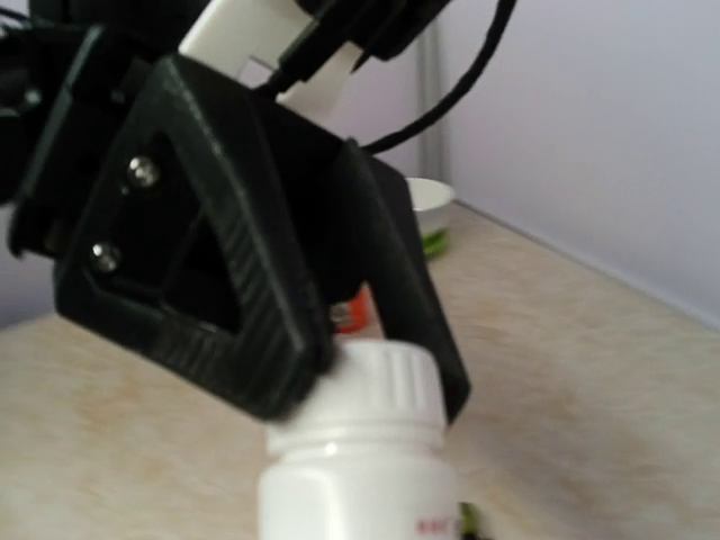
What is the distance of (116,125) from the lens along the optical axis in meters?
0.126

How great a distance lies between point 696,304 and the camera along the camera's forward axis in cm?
58.9

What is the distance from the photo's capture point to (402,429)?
0.261ft

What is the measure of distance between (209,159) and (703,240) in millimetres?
614

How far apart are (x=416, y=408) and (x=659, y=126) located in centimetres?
61.2

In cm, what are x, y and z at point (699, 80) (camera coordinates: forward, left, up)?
(51.4, -35.0, 19.3)

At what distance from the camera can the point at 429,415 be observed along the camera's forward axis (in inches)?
3.29

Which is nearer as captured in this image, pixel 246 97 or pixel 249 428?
pixel 246 97

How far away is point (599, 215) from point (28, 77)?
2.135 feet

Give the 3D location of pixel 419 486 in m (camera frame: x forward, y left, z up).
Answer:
(0.076, -0.009, -0.030)

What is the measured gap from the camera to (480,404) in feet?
1.577

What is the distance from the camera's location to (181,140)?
105 millimetres

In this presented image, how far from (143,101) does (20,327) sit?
2.095 ft

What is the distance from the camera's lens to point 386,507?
0.073m

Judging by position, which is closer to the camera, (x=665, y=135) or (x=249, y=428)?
(x=249, y=428)

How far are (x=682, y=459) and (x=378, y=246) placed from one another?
0.397 metres

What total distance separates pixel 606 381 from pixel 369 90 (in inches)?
21.57

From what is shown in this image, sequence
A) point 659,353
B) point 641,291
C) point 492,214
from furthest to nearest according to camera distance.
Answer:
point 492,214 > point 641,291 > point 659,353

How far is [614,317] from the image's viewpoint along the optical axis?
1.893 ft

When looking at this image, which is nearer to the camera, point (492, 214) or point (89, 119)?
point (89, 119)

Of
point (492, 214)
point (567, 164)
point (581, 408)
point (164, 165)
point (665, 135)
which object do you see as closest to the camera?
point (164, 165)

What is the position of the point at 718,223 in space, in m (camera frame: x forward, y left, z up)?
(0.541, -0.382, 0.049)

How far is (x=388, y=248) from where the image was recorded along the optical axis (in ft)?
0.423
